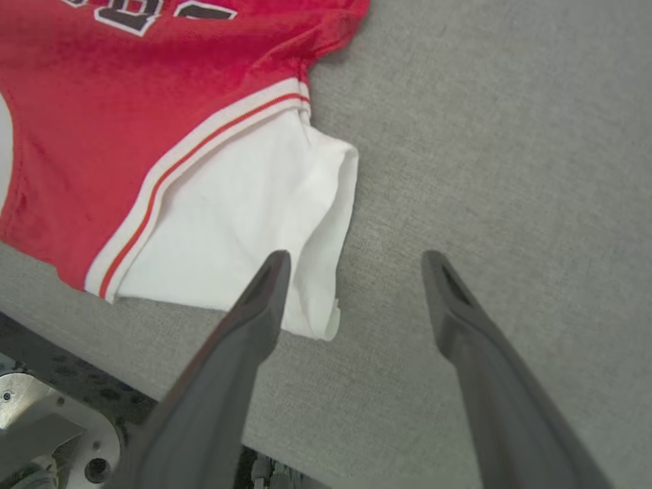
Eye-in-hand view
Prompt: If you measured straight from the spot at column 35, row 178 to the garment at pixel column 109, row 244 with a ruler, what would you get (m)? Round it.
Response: about 0.06 meters

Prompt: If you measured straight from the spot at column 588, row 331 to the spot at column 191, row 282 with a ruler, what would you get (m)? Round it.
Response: about 0.22 meters

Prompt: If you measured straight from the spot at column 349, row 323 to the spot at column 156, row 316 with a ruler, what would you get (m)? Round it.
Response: about 0.11 meters

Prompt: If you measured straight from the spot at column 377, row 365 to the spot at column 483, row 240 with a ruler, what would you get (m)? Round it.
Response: about 0.09 meters

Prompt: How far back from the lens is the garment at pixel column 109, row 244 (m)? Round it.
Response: about 0.18 meters

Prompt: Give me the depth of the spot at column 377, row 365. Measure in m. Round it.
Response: about 0.18 meters

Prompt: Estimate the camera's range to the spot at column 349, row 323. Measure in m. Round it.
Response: about 0.18 meters

